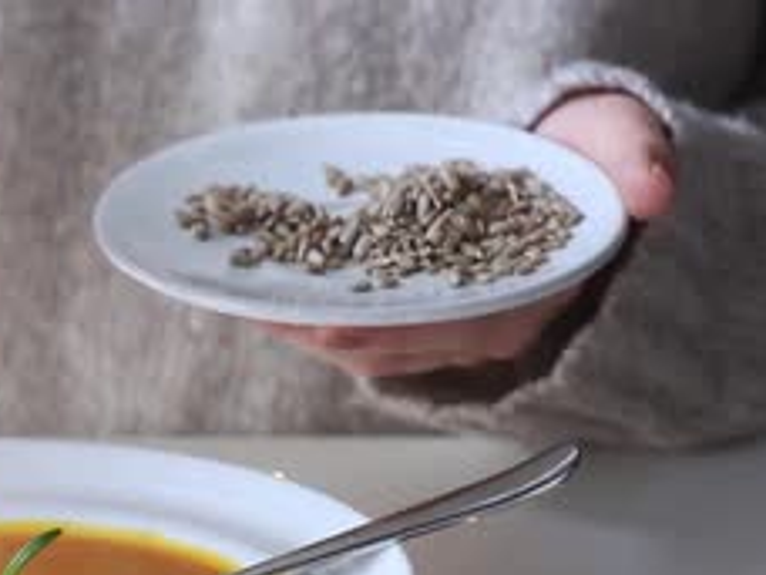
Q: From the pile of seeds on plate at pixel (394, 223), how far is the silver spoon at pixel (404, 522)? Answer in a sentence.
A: The direct distance between the pile of seeds on plate at pixel (394, 223) and the silver spoon at pixel (404, 522) works out to 0.5ft.
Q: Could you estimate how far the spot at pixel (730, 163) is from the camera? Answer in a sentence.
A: The camera sees the spot at pixel (730, 163) at a depth of 4.3ft.
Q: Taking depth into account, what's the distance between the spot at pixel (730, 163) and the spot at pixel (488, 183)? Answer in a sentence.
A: The spot at pixel (730, 163) and the spot at pixel (488, 183) sit about 0.4ft from each other.
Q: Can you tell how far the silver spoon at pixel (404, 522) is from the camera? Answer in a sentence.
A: Relative to the camera, the silver spoon at pixel (404, 522) sits at a depth of 3.6ft.
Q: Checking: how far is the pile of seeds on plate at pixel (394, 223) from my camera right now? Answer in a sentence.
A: The depth of the pile of seeds on plate at pixel (394, 223) is 4.1ft.
